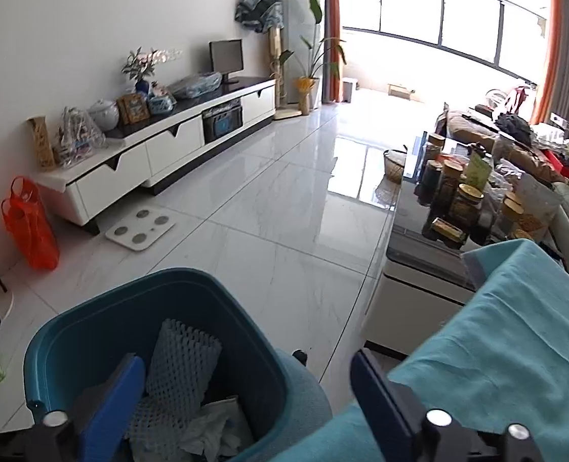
Input: Find the distance between the point at x=383, y=91 and the camera. Give it in cm.
Output: around 440 cm
Input: Which is the more faraway one, the point at x=169, y=205 or the point at x=253, y=53?
Output: the point at x=253, y=53
Input: Depth of the point at x=445, y=289 from the viewer in cm?
Output: around 69 cm
